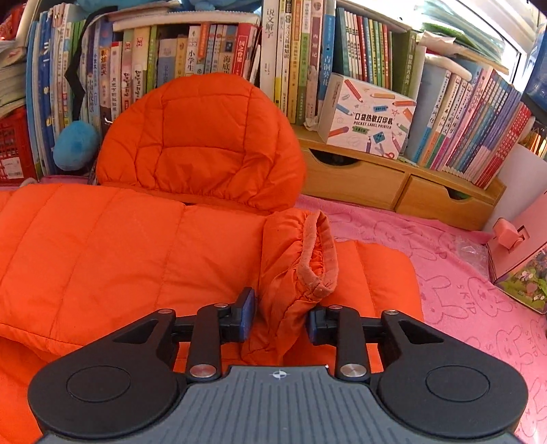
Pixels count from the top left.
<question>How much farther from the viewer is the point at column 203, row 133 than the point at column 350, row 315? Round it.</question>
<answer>16 centimeters</answer>
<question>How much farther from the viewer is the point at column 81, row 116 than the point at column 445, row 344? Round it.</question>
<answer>19 centimeters</answer>
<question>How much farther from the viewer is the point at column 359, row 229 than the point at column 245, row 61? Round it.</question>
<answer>9 centimeters</answer>
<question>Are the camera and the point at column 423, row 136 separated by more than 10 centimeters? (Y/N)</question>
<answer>Y</answer>
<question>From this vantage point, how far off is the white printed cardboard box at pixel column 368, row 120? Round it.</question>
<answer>29 centimeters</answer>
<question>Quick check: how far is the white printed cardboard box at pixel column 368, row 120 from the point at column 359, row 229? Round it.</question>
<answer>15 centimeters</answer>
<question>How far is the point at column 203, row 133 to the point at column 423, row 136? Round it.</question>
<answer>32 centimeters</answer>
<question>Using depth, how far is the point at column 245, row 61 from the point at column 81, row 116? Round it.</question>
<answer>24 centimeters</answer>
